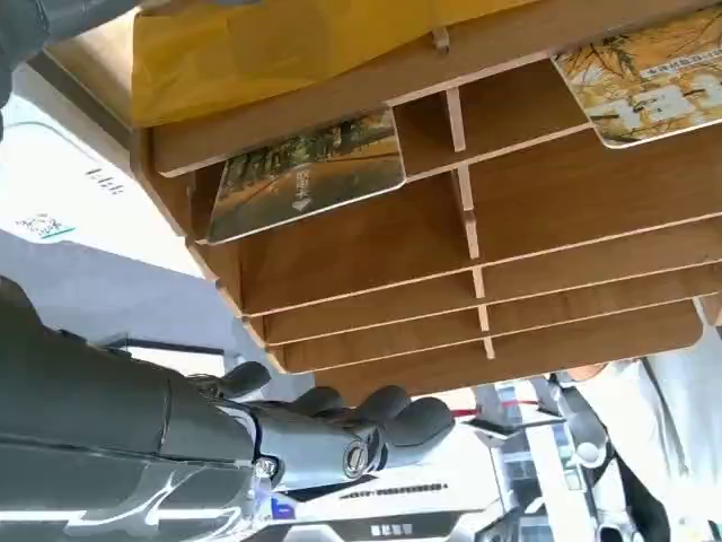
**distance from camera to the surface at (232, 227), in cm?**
12.4 centimetres

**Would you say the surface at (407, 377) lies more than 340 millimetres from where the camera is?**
no

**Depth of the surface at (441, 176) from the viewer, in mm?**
209 millimetres

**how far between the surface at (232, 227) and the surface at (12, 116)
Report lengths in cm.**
11.0 centimetres

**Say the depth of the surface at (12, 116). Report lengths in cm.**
16.5 centimetres

